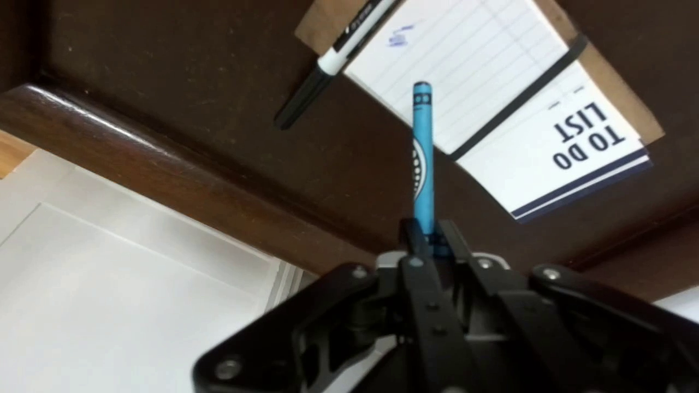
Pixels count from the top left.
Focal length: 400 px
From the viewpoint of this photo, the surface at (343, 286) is 112 millimeters away.
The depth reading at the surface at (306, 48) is 204 millimeters.
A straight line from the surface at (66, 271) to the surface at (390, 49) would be 1346 millimeters long.
